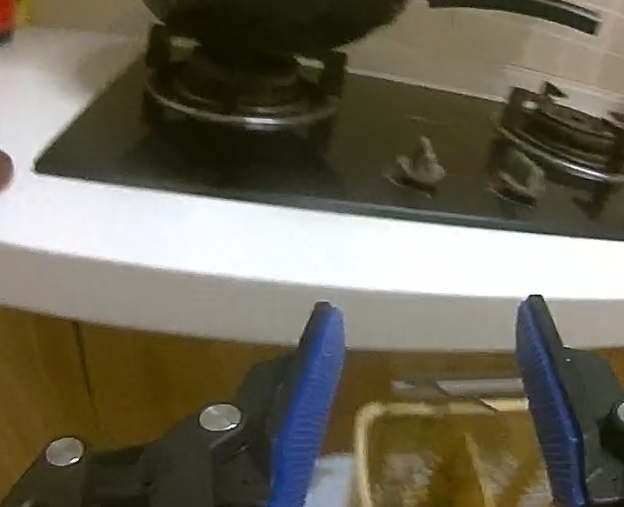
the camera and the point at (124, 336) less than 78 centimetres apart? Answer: yes
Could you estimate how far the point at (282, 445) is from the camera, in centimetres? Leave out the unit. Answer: 8.0
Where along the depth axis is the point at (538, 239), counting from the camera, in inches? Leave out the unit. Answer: 15.9
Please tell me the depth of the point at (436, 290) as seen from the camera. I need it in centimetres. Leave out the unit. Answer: 32.7
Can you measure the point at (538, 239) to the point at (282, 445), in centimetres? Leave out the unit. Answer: 37.5
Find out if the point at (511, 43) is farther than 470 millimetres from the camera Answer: yes
